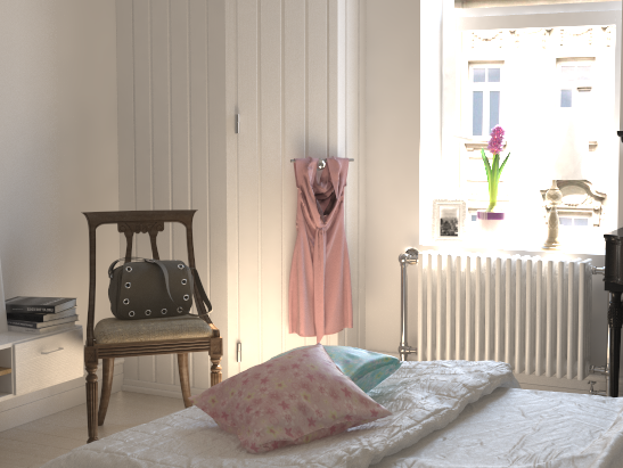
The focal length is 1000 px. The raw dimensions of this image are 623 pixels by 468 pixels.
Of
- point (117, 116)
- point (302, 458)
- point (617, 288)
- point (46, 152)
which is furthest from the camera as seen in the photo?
point (117, 116)

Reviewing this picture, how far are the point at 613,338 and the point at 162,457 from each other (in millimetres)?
2349

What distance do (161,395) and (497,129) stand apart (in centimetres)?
200

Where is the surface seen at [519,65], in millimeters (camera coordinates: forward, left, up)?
(4716, -995, 806)

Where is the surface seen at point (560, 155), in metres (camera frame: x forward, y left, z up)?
(4.35, -1.10, 0.35)

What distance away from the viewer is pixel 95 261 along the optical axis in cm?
429

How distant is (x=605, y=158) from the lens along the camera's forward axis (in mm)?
4554

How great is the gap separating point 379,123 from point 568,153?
3.14 feet

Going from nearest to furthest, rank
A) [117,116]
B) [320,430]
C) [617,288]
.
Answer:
[320,430] → [617,288] → [117,116]

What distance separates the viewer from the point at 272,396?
2380mm

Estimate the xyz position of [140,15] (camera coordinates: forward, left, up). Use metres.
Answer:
(4.68, 0.78, 1.00)

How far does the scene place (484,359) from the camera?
4.54 metres

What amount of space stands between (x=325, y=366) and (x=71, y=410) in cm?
239

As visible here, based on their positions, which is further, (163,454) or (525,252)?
(525,252)

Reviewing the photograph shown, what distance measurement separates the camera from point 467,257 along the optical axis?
4.50 metres

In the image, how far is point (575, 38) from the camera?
15.0 ft

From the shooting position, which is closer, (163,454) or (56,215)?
(163,454)

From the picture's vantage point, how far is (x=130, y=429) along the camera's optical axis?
99.0 inches

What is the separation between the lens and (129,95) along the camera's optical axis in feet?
15.6

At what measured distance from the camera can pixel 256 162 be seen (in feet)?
14.9

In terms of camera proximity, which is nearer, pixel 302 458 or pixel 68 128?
pixel 302 458

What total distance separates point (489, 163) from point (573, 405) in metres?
2.05

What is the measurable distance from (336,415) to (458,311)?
7.35 ft
